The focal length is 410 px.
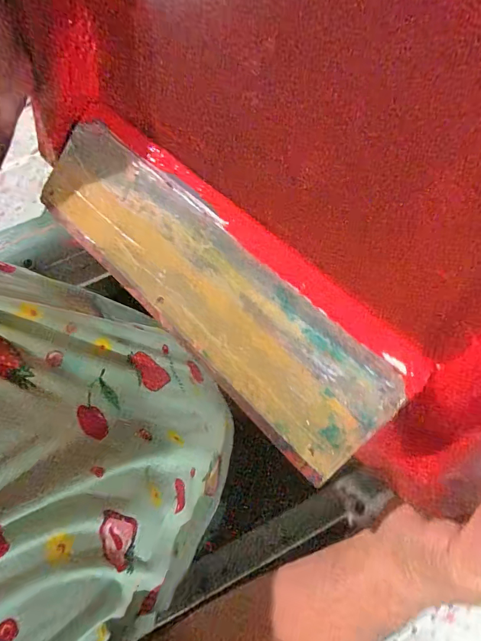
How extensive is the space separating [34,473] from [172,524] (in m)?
0.161

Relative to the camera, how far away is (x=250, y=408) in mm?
315

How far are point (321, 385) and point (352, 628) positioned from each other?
17.1 cm

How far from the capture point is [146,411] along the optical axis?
36.2 centimetres

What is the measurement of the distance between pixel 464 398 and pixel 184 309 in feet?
0.707

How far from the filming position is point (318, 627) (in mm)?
294

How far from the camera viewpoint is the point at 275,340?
12.13 inches

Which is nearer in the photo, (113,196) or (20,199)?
(113,196)

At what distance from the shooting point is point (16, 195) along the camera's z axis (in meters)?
0.737

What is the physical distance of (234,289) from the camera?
324mm

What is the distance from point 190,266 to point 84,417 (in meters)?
0.143

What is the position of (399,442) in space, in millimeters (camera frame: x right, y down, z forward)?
(113, 87, 289)

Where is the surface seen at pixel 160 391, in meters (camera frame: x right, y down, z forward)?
(-0.078, 0.069, 0.396)

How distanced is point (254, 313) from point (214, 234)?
0.245ft

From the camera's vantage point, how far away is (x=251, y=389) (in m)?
0.315

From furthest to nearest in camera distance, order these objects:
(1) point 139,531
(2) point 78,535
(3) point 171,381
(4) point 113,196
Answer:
(3) point 171,381
(4) point 113,196
(1) point 139,531
(2) point 78,535

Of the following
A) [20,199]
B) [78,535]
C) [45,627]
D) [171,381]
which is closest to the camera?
[45,627]

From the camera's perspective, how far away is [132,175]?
372 millimetres

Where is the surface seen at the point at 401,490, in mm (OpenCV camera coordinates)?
(118, 125, 297)

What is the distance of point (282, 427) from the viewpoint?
0.993 feet

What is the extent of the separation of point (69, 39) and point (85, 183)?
0.123 metres

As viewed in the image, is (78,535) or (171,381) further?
(171,381)

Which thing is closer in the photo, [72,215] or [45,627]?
[45,627]
